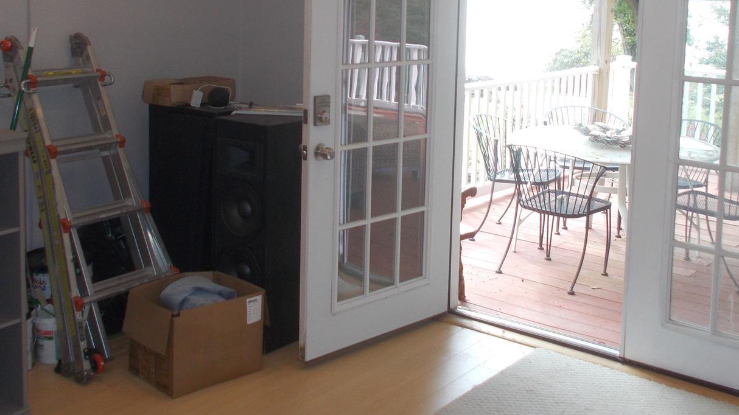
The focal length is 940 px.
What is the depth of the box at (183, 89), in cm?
449.6
